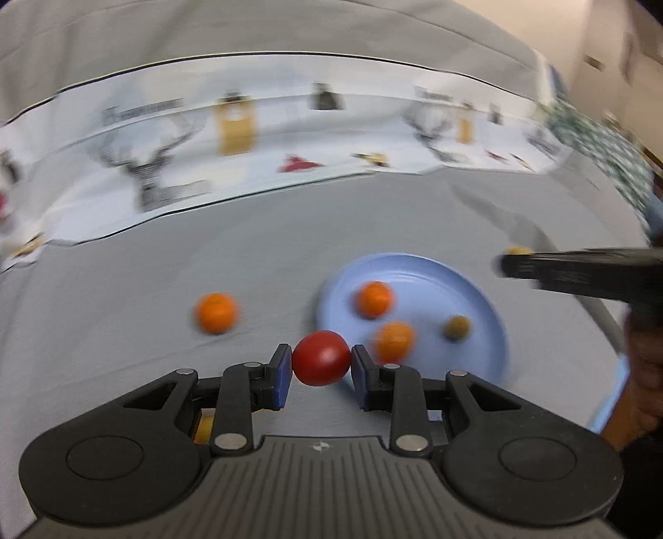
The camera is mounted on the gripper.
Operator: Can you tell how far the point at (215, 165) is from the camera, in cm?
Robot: 46 centimetres
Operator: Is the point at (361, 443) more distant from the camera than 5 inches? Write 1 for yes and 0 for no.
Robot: 0
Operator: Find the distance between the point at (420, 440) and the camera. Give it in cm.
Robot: 6 centimetres
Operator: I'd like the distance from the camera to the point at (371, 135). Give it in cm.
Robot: 59 centimetres
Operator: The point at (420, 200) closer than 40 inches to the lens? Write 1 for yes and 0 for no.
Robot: 1
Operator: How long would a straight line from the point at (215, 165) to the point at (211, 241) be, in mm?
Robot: 178 millimetres
